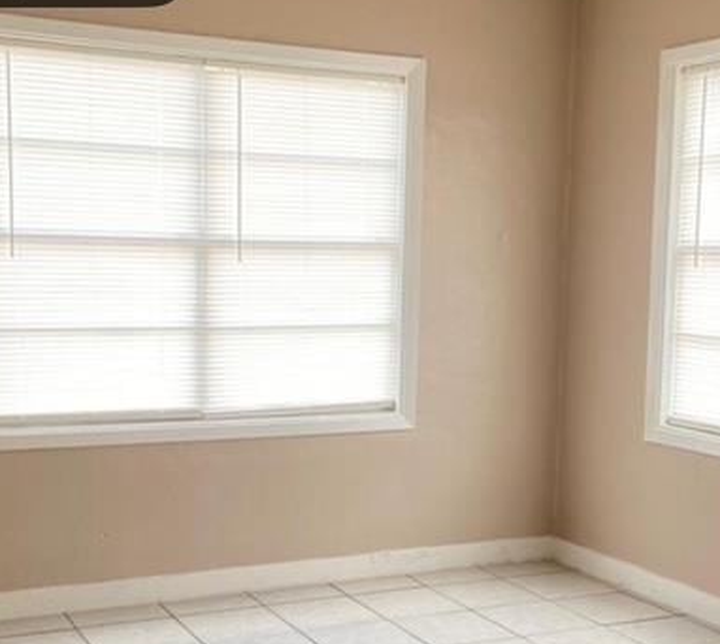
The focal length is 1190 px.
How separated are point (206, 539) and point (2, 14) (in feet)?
6.55

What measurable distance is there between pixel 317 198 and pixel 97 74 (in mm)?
938

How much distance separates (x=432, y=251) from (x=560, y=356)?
779 mm

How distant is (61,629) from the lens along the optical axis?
4.06m

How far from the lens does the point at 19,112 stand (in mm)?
4152

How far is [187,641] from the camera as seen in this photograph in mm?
3961

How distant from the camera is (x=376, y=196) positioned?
15.6ft

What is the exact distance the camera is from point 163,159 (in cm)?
437

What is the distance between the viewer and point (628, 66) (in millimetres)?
4701

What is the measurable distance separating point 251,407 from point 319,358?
1.12 ft

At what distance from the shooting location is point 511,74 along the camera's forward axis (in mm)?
4934

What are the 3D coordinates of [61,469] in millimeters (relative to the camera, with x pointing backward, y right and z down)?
(-4216, -1064, 528)

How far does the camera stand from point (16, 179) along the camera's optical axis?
4150 millimetres

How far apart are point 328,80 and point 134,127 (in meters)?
0.78

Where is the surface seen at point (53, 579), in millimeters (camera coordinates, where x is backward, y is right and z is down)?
(-4224, -1099, 923)

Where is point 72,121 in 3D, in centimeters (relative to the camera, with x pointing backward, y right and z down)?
(-423, -101, -70)

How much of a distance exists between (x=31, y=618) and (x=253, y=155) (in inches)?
73.8

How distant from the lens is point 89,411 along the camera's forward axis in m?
4.29
